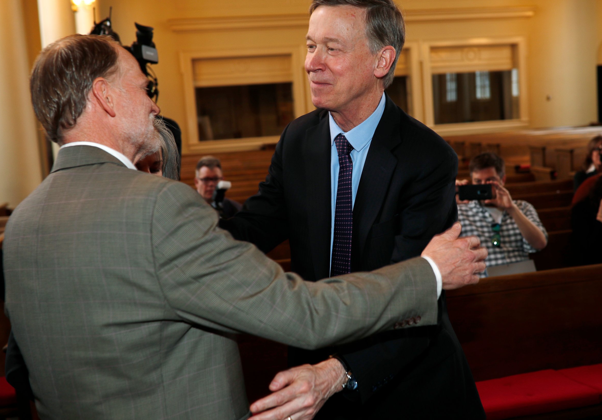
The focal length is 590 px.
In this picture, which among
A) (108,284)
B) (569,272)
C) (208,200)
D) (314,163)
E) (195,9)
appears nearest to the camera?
(108,284)

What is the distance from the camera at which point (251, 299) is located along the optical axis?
3.37ft

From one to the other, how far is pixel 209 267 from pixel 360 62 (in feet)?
2.53

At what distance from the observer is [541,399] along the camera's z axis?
2.41 meters

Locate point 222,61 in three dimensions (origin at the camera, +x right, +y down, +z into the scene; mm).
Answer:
(-2147, -4076, 16177)

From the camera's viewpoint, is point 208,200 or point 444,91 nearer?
point 208,200

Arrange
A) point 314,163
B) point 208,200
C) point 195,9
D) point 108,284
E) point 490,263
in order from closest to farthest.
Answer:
point 108,284
point 314,163
point 490,263
point 208,200
point 195,9

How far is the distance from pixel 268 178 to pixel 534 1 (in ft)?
58.7

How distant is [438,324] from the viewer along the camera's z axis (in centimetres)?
151

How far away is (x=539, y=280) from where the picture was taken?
2.67 m

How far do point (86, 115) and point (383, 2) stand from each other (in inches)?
32.7

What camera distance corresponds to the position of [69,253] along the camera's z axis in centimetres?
102

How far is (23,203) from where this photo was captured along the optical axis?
1.14m

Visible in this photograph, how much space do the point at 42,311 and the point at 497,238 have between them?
9.00 feet

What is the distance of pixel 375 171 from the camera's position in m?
1.49

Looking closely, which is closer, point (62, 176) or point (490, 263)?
point (62, 176)

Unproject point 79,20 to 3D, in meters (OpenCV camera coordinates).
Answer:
(-3.69, -3.15, 9.82)

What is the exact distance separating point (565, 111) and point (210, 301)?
18737 mm

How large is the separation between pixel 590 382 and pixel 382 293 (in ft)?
6.12

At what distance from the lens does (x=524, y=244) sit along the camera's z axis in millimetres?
3361

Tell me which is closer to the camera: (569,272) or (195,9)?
(569,272)

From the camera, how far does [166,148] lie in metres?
1.61

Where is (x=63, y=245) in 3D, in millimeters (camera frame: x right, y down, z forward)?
(-415, 62, 1029)
